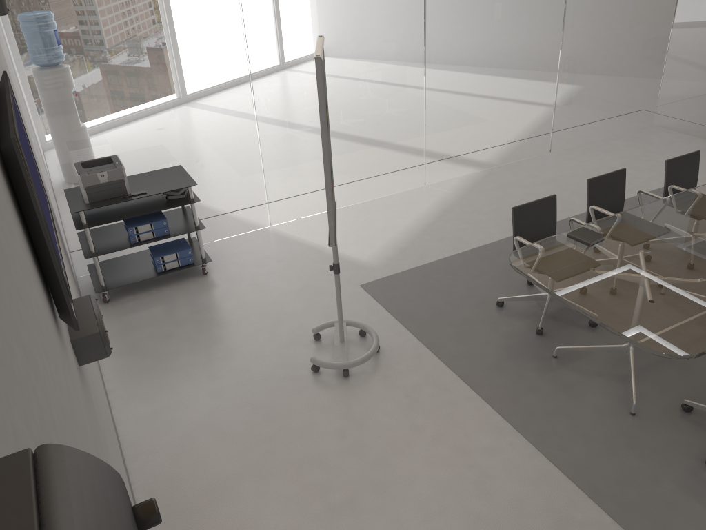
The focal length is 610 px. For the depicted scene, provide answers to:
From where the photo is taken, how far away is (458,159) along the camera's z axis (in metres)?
7.03

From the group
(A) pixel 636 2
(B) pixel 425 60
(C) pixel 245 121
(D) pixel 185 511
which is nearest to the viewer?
(D) pixel 185 511

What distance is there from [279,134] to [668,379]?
3.89m

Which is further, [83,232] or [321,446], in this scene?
[83,232]

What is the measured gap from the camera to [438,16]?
6140 millimetres

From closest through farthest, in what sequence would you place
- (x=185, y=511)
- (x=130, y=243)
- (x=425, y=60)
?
(x=185, y=511) < (x=130, y=243) < (x=425, y=60)

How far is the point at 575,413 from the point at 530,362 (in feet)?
1.69

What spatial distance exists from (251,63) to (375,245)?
1982 mm

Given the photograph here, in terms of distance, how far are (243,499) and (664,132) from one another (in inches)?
291

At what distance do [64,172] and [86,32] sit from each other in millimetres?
1148

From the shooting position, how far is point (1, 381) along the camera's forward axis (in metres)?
0.72

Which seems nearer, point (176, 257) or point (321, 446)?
point (321, 446)

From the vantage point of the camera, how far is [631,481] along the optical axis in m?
3.24

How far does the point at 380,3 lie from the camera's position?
5794 mm

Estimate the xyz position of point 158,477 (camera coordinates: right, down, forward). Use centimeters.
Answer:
(-110, 120, 345)

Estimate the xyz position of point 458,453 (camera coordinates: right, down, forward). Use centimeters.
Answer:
(60, 107, 348)

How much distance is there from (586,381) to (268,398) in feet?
6.74

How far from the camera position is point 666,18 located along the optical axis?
25.1 feet

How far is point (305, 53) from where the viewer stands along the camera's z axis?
565 cm

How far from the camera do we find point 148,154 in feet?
17.6

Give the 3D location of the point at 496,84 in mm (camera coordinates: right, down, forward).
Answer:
(1608, -2017, 6839)

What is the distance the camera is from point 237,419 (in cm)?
382

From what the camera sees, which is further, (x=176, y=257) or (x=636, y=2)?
(x=636, y=2)
